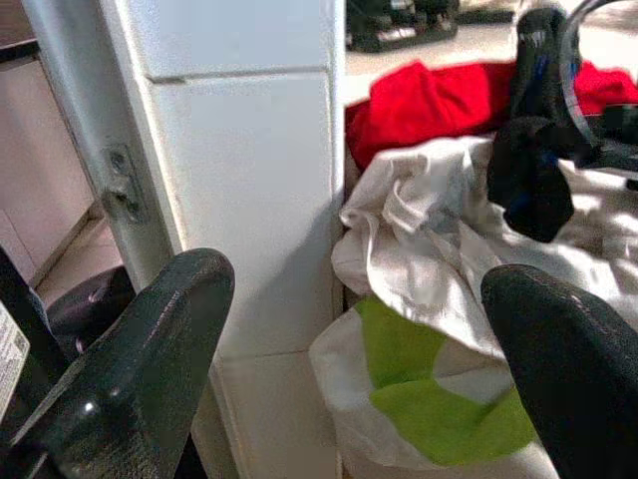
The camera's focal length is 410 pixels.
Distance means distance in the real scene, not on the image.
How far would I have to move to get from the spot at pixel column 494, row 328 to the spot at pixel column 243, row 137 in a straight line? A rough figure will do.
Approximately 243 mm.
Tell me the distance from the camera to the crumpled white garment at column 439, row 249. A rough figure will do.
Approximately 286 mm.
If I'm looking through this camera, how far away is the spot at pixel column 243, row 137? A rough figure will do.
Approximately 299 mm.
The spot at pixel column 264, row 239 and the spot at pixel column 494, row 328: which one is nearer to the camera?
The spot at pixel column 494, row 328.
Can you tell if the spot at pixel column 188, row 45 is closer to the camera than the spot at pixel column 407, row 415?
Yes.
From the camera's point of view, which is nearer: the spot at pixel column 77, row 74 or the spot at pixel column 179, row 309?
The spot at pixel column 179, row 309.
Determine the distance from the spot at pixel column 407, row 415 to the crumpled white garment at column 439, row 249. A rough figure will do.
Approximately 126 mm.
